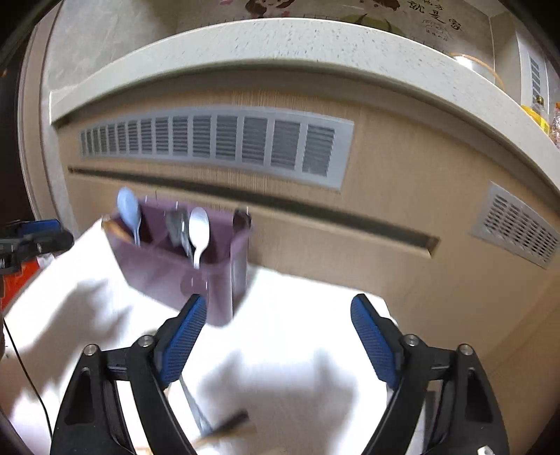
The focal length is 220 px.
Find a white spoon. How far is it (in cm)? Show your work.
Position in the image: (198, 228)
Opposite edges: (198, 206), (200, 256)
Span in pixels = √((200 - 198)² + (256 - 206)²) = 50 px
Actual span ≈ 6.0 cm
Distance = focal length · actual span / span in pixels = 220 · 6.0 / 50 = 26.4 cm
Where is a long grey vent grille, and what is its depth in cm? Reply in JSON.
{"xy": [217, 140], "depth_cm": 24.6}
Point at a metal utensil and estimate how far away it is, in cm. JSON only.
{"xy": [177, 224], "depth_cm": 23.5}
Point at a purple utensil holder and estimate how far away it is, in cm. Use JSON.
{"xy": [168, 266], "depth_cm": 19.2}
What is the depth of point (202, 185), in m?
0.30
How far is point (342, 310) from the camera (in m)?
0.28
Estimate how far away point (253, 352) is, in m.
0.22
